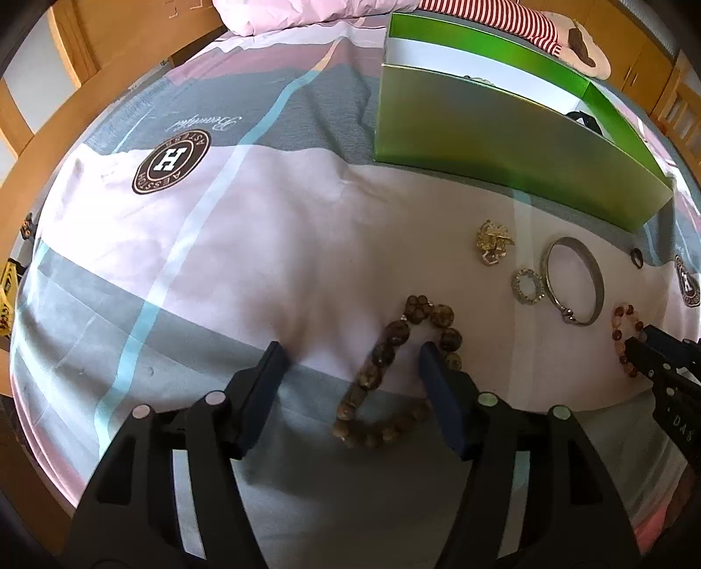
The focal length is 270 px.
1. Going by depth from the camera, is pixel x=319, y=438 the nearer one relative to the bed at x=262, y=244?
[A] No
[B] Yes
[B]
2. From this vantage point, how far off is pixel x=546, y=265?
[A] 23 cm
[B] 14 cm
[B]
3. Based on this photo, what's the distance between the bed at x=262, y=244 and pixel x=536, y=89?
[A] 37 cm
[B] 79 cm
[A]
4. how much farther is pixel x=460, y=262 compared to pixel x=266, y=383
[A] 5 cm
[B] 3 cm
[A]
5. Report the depth value at pixel x=346, y=346.
[A] 7 cm
[B] 12 cm
[B]
6. distance pixel x=250, y=105 and pixel x=319, y=438
[A] 19 cm
[B] 27 cm
[B]
7. Based on this photo, what's the distance between pixel x=346, y=346 and pixel x=460, y=262?
[A] 35 cm
[B] 7 cm
[C] 16 cm
[D] 3 cm
[B]
